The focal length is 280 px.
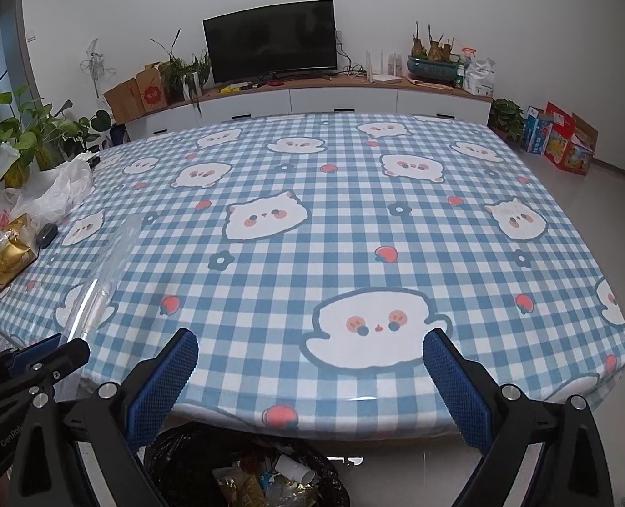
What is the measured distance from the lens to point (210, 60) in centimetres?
127.3

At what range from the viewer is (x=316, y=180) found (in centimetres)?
38.5

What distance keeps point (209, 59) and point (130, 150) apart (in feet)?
3.604

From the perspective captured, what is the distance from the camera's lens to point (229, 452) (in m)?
0.398

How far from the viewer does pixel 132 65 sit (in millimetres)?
1309

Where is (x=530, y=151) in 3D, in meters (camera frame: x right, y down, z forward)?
(1.551, -0.732, 1.454)

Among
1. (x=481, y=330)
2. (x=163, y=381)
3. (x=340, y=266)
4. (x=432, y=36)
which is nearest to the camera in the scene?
(x=163, y=381)

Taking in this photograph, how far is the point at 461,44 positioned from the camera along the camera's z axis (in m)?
1.138

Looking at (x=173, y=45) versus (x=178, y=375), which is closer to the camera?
(x=178, y=375)

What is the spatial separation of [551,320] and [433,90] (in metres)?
1.440

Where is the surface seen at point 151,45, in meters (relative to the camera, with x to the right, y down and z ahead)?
(-1.058, -1.368, 1.223)

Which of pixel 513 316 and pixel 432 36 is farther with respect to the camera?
pixel 432 36

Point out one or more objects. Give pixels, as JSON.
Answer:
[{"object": "bin", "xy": [256, 495]}]

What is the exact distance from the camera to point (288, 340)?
8.80 inches

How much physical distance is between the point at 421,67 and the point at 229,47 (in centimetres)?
107.1

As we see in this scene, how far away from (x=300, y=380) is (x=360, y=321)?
7.1 cm

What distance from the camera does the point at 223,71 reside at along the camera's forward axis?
1329mm

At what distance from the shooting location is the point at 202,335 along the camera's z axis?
230mm
